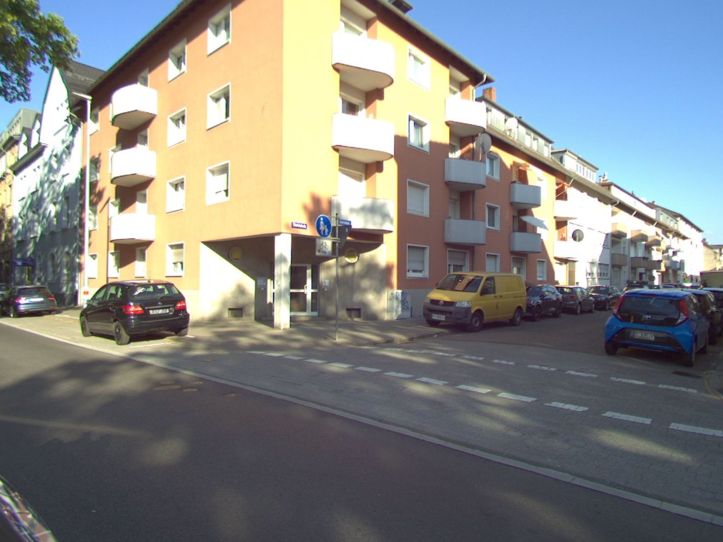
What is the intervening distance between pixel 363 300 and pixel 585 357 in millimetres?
9054

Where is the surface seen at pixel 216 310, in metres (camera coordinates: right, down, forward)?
(-5.52, 1.45, 17.29)

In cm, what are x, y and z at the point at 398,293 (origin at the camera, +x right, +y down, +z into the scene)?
(146, 87, 1766)

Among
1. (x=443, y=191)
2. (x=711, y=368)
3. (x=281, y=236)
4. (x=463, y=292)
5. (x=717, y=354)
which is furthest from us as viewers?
(x=443, y=191)

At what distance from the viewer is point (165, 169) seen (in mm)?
19564

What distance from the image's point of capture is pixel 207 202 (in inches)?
673

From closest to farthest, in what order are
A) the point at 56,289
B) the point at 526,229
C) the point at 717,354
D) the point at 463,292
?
the point at 717,354, the point at 463,292, the point at 526,229, the point at 56,289

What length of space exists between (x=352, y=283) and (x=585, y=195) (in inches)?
1075

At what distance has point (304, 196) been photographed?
47.7 ft

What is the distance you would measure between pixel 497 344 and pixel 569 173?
26.2 meters

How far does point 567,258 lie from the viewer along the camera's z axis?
103 ft

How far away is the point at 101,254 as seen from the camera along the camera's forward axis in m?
24.9

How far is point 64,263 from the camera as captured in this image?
30.5m

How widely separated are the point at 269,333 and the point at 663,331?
389 inches

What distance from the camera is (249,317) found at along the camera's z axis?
17357mm

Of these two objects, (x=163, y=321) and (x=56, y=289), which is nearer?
(x=163, y=321)

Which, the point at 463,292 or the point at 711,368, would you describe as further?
the point at 463,292

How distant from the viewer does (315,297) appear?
17725 millimetres

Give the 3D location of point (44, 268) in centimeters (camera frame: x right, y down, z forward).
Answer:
(-2327, -16, 3341)

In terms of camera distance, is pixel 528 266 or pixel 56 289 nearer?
pixel 528 266

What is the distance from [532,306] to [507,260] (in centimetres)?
716

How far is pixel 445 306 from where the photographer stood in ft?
48.5

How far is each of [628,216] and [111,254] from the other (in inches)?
1874
